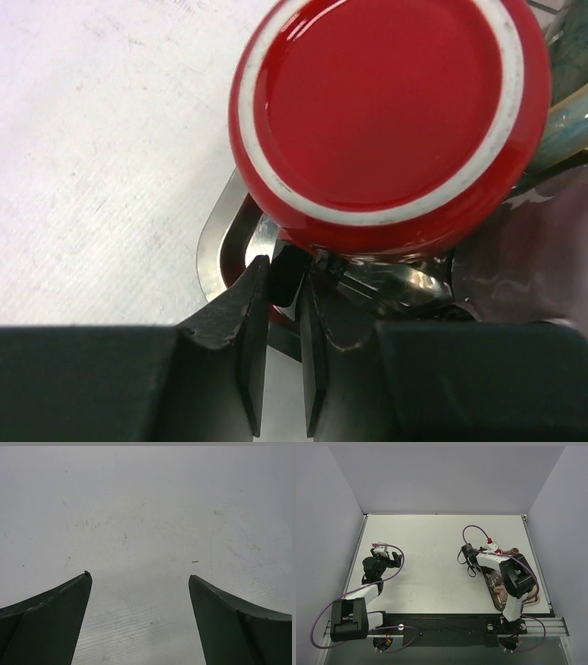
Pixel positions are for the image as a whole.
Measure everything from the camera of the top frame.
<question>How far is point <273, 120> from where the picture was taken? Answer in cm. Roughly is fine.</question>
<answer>11 centimeters</answer>
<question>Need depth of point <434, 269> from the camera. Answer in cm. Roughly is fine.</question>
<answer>17 centimeters</answer>
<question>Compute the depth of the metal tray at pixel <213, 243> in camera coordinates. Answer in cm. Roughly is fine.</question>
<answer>17 centimeters</answer>
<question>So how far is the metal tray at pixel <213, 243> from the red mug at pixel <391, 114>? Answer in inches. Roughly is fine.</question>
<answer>4 inches</answer>
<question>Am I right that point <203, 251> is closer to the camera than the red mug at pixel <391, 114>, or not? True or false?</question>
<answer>False</answer>
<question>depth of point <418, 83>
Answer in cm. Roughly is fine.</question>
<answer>10 centimeters</answer>
